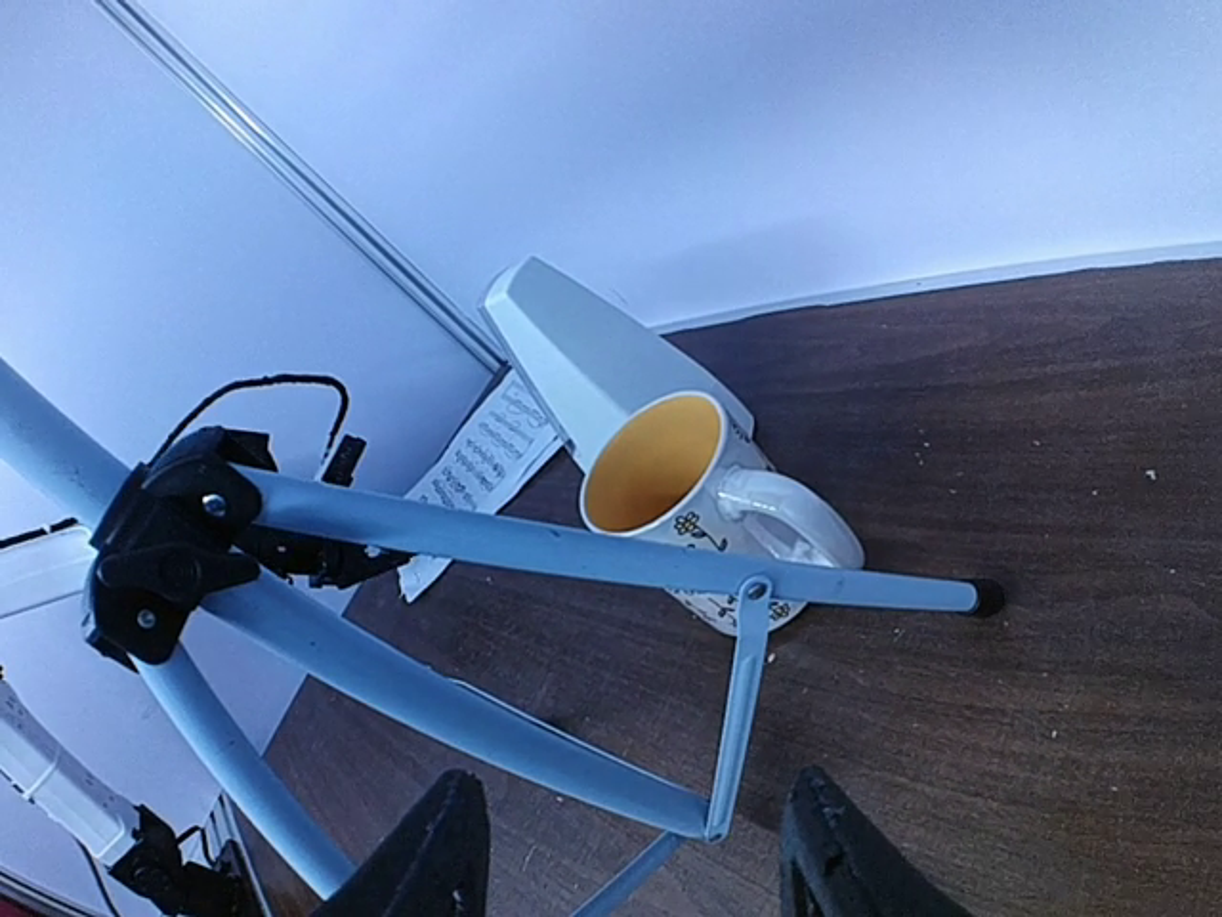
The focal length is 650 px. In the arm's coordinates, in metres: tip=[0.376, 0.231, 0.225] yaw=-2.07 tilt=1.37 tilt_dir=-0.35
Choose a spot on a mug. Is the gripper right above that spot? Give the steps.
Mug: at (659, 482)
Going straight down, the gripper lands at: (944, 910)
Gap right in the image: about -0.065 m
Gap up in the image: about 0.231 m
Image right, in the arm's axes = (cos(yaw), sin(yaw)) = (cos(-2.07), sin(-2.07)) = (-0.479, -0.878)
Image up, in the arm's axes = (-sin(yaw), cos(yaw)) = (0.878, -0.479)
Move = gap right * image right + gap up * image up = -0.065 * (-0.479, -0.878) + 0.231 * (0.878, -0.479) = (0.234, -0.054) m
New position = tip + move = (0.376, 0.231) + (0.234, -0.054) = (0.610, 0.177) m
Length of the move = sqrt(0.234^2 + (-0.054)^2) = 0.240 m
Lined up (within 0.02 m)? 0.240 >= 0.02, so no
